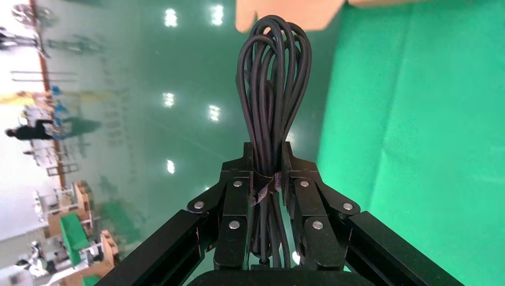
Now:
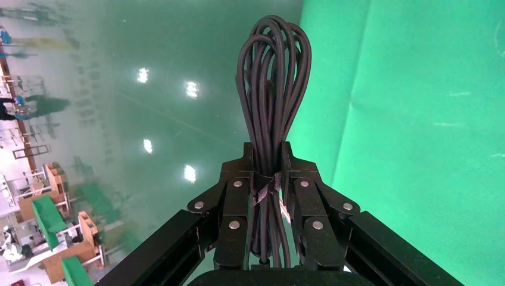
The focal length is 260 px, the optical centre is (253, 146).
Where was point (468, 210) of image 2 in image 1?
out of view
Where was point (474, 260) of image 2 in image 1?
out of view
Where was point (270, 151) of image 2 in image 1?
on the gripper
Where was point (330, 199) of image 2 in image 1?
on the gripper
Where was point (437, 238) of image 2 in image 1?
out of view
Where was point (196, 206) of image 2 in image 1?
on the gripper
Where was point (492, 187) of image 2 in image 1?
out of view
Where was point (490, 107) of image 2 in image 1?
out of view
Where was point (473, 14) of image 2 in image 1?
out of view
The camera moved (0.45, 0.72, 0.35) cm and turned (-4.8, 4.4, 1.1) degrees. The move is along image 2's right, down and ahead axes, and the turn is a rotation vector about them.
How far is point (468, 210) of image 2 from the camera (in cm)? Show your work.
Match in image 1: out of view, so can't triangulate
Estimated depth ≈ 28.8 cm
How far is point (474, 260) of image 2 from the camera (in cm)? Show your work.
Match in image 1: out of view, so can't triangulate
Estimated depth ≈ 29.4 cm
